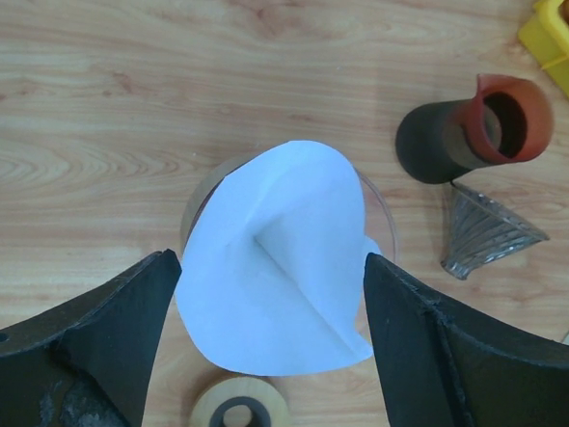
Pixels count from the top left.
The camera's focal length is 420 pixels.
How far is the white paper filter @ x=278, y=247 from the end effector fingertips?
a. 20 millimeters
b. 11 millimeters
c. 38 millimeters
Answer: c
